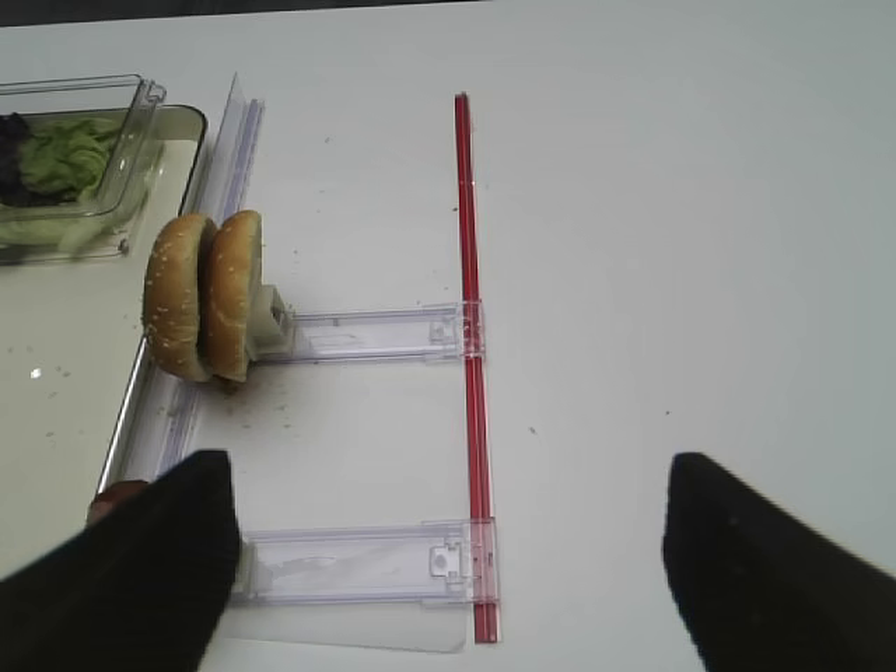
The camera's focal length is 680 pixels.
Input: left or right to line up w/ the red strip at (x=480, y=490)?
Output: right
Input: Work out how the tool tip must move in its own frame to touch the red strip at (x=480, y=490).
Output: 16 mm to the right, then 139 mm down, then 194 mm forward
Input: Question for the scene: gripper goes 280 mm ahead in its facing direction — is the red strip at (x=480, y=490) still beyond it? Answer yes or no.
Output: no
